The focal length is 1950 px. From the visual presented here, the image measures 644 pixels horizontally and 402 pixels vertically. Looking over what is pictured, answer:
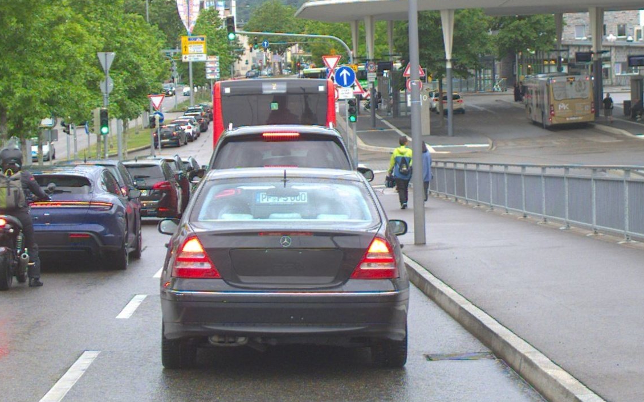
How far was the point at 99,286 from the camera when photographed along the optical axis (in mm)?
22077

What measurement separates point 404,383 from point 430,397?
0.58m

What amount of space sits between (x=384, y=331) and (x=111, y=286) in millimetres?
9708

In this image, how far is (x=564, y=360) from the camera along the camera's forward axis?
1268cm

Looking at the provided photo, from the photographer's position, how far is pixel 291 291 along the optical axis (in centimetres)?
1260

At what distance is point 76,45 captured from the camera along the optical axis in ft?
172

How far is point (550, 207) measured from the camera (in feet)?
113

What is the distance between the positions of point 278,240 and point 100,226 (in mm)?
12501

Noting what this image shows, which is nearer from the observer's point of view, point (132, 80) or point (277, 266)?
point (277, 266)

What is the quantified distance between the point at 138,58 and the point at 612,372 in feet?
200

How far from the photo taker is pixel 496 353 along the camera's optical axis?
47.5ft

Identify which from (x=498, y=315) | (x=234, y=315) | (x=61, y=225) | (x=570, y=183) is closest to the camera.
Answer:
(x=234, y=315)

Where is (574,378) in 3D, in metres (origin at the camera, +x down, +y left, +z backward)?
(1.05, -1.50, -11.65)

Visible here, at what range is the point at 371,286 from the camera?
41.6 ft

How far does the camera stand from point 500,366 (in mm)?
13545

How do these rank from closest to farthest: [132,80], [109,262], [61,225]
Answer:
1. [61,225]
2. [109,262]
3. [132,80]

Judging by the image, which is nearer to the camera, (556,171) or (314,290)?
(314,290)

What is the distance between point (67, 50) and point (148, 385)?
1612 inches

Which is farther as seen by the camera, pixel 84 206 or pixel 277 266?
pixel 84 206

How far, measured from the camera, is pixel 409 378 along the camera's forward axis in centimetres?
1301

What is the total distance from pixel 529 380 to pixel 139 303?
277 inches

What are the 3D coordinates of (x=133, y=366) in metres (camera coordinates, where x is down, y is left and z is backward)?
(1.16, 1.33, -13.71)

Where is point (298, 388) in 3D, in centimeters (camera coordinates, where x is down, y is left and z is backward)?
(120, 15, -1255)
